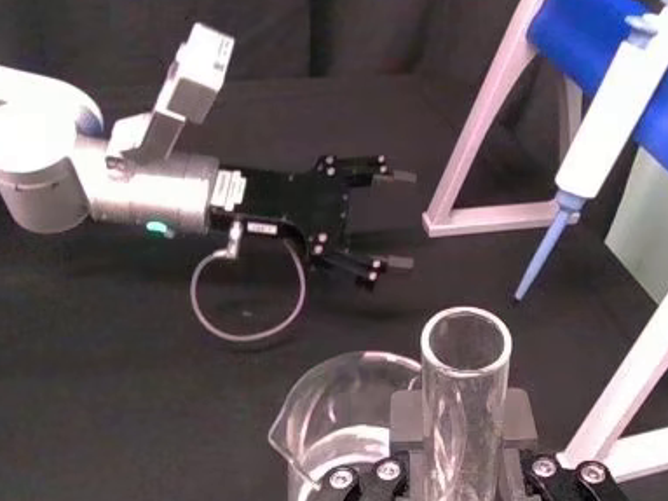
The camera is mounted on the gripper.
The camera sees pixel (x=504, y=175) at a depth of 0.762m.
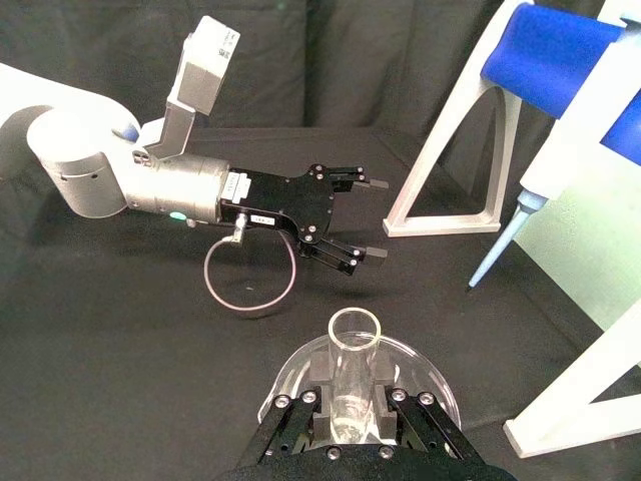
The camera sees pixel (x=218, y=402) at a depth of 0.318m.
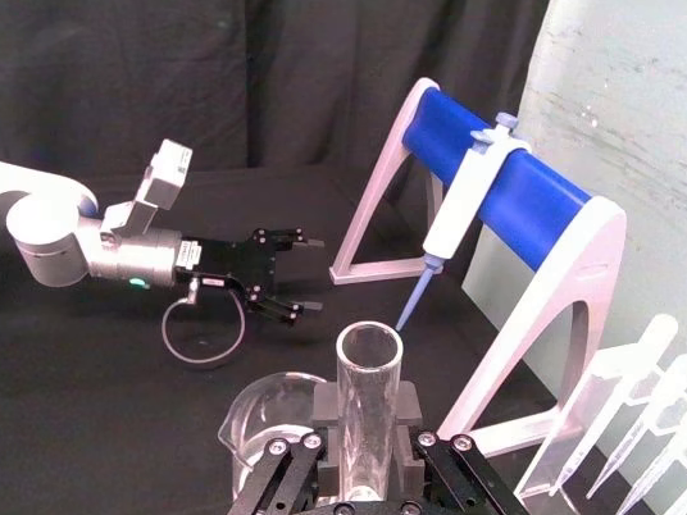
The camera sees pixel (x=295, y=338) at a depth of 0.598m.
